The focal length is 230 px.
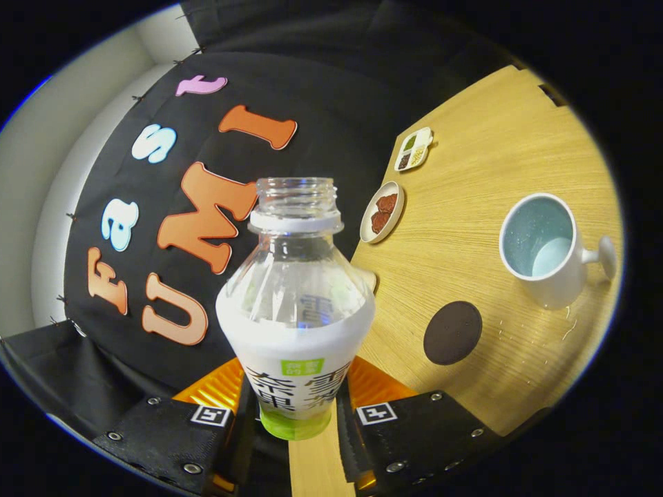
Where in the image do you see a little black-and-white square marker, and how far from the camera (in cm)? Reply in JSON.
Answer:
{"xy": [210, 415], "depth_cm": 5.5}

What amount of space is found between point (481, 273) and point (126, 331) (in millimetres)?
1189

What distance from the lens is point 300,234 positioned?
0.073 metres

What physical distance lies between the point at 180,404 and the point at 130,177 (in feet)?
3.457

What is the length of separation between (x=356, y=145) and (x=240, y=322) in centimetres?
86.7

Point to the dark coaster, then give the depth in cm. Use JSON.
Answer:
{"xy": [453, 332], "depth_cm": 25.4}

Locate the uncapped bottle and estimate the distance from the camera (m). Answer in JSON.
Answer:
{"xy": [294, 304], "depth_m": 0.069}

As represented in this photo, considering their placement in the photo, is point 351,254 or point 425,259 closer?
point 425,259

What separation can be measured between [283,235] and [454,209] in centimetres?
40.7

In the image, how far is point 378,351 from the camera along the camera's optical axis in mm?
375

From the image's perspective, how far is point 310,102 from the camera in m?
0.750

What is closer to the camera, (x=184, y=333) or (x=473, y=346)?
(x=473, y=346)

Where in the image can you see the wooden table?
(489,172)

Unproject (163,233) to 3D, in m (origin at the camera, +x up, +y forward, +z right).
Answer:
(0.069, 0.649, -0.596)

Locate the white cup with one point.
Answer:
(545,250)

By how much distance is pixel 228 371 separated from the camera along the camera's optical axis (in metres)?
0.099

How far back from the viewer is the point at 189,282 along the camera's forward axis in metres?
0.668

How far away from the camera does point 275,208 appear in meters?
0.073

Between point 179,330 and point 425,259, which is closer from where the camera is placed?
point 425,259

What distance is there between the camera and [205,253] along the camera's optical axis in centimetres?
67.8

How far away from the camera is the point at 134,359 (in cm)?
60.4

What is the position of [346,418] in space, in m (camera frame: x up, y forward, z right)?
(-0.081, 0.068, 0.010)
